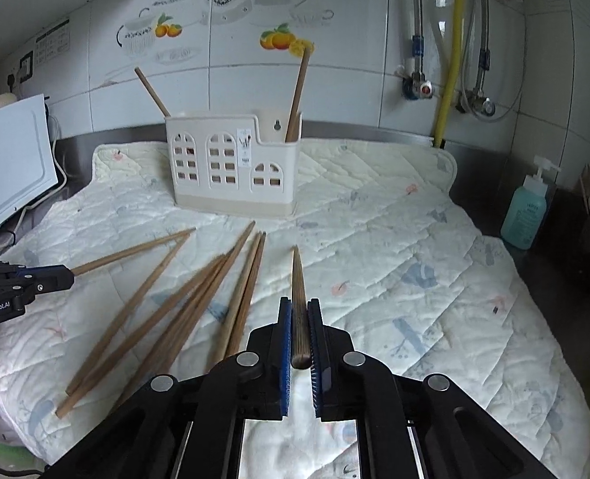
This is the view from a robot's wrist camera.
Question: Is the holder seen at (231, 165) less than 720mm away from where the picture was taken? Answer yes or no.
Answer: yes

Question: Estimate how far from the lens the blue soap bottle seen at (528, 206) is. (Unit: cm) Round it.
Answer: 33cm

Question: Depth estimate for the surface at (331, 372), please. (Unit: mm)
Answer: 72mm

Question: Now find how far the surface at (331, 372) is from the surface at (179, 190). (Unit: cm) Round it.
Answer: 39cm

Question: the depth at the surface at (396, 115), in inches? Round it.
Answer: 18in

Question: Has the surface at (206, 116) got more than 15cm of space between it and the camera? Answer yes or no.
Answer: yes

